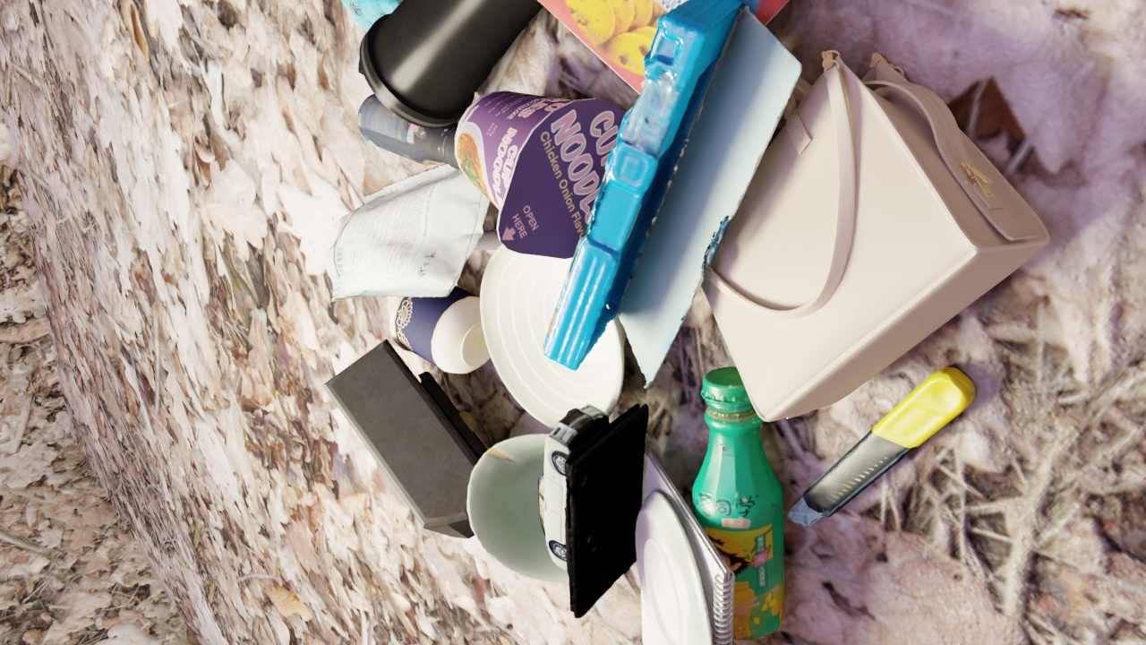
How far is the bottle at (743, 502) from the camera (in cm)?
62.6
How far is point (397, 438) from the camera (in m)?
0.835
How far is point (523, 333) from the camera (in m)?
0.688
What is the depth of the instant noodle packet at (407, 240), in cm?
83.9
